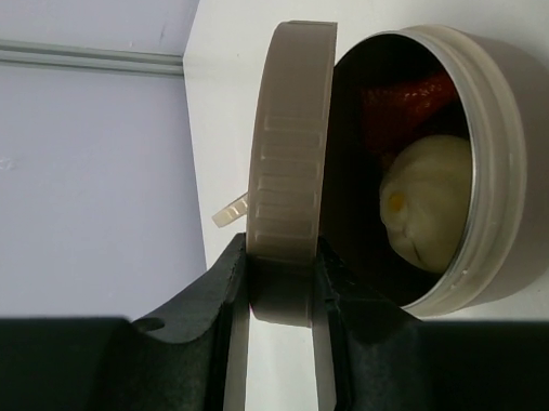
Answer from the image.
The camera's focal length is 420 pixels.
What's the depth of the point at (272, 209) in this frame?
11.5 cm

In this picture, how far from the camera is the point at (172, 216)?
71.3 cm

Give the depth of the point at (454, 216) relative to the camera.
15.8 cm

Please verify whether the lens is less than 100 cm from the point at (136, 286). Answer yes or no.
Yes

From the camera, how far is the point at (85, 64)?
72.6 cm

